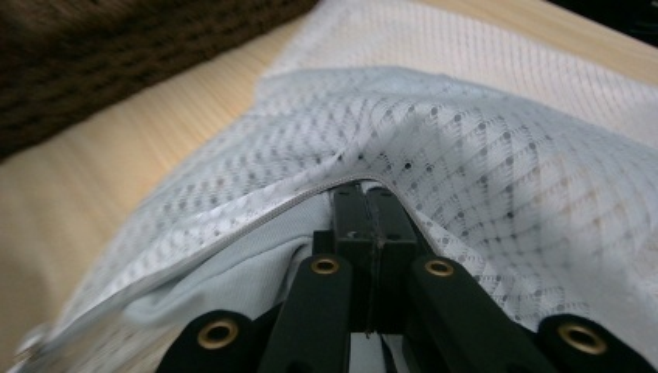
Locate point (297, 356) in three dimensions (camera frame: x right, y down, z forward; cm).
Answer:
(-0.5, 2.5, 4.9)

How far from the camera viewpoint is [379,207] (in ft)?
0.302

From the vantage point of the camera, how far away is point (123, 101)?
24.4 centimetres

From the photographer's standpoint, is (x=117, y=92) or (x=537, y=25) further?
(x=537, y=25)

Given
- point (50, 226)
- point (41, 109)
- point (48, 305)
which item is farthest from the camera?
point (41, 109)

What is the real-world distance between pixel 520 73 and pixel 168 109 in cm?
25.7

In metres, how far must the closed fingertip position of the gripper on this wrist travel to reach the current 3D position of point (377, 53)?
0.190

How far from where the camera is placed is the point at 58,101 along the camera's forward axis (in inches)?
8.51

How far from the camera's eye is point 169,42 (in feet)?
0.776

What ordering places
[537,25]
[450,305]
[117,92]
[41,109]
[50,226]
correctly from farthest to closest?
[537,25]
[117,92]
[41,109]
[50,226]
[450,305]

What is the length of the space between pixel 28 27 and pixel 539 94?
31.6 centimetres

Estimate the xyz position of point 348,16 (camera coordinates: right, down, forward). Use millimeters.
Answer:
(17, -148, 292)

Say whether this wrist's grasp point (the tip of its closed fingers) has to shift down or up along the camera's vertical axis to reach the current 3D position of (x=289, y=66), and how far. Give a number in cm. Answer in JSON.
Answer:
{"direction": "up", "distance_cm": 9.8}

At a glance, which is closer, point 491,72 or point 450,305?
point 450,305

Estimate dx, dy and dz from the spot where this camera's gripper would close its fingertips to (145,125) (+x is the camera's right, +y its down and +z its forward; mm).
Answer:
(-135, -49, 119)

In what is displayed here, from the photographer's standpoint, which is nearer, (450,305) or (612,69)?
(450,305)

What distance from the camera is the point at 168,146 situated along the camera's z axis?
220 millimetres

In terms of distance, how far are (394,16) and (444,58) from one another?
0.066m

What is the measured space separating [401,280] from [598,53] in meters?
0.289

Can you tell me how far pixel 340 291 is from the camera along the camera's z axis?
63mm

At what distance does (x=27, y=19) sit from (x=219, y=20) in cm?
11.1

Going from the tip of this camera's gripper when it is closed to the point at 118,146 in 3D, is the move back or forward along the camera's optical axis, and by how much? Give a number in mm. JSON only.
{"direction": "forward", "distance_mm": 109}

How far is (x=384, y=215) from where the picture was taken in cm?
8.8

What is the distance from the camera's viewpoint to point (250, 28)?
0.269m

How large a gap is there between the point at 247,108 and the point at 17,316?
168 millimetres

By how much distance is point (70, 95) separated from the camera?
0.218 m

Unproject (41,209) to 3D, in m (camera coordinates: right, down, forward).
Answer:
(-0.170, 0.013, 0.198)
